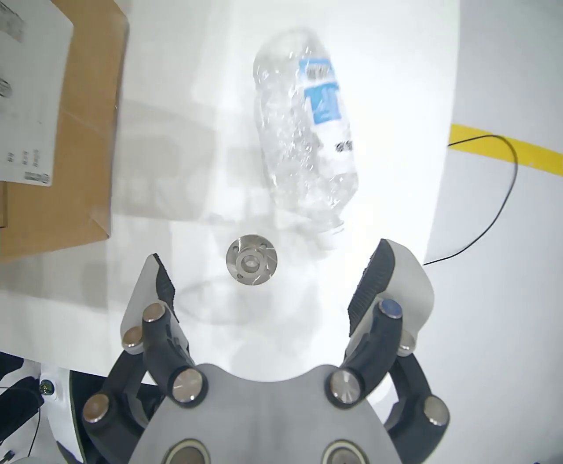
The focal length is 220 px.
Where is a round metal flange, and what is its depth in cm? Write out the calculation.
Pixel: (252, 259)
Edges: (225, 260), (277, 260)
Size in the image = 277 - 225 = 52 px
True size ≈ 5.7 cm
Depth = focal length · true size / size in the image = 220 · 5.7 / 52 = 24.1 cm
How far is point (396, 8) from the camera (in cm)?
20.7
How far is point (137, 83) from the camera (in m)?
0.22
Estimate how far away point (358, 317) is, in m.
0.09
